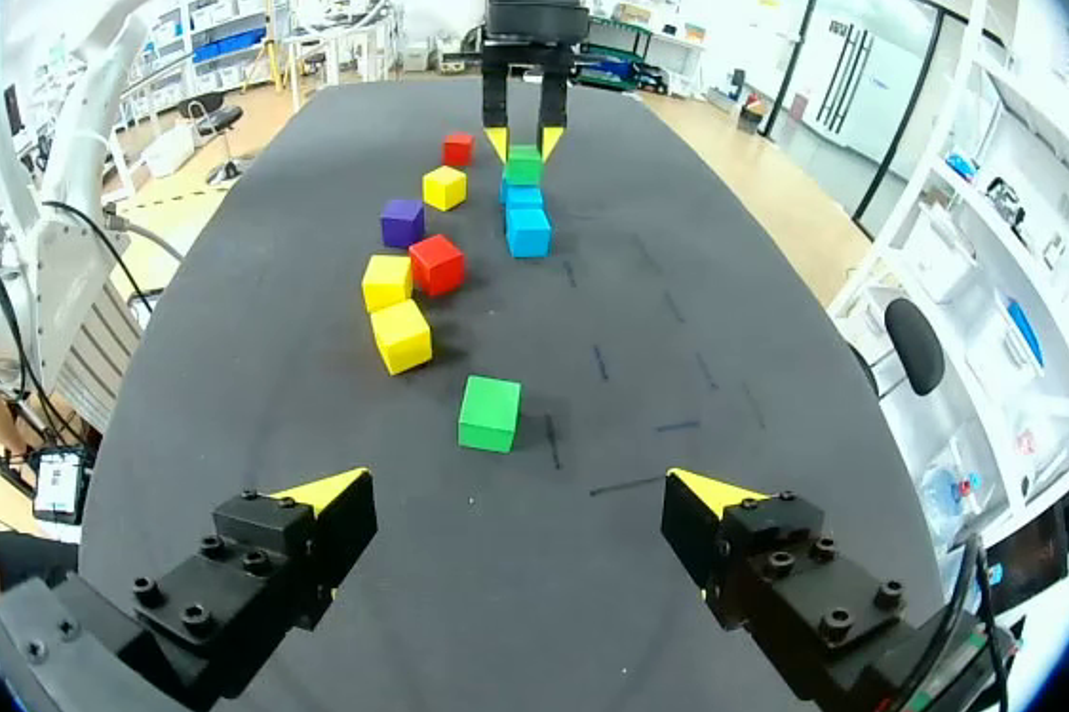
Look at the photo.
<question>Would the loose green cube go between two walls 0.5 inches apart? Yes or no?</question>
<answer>No</answer>
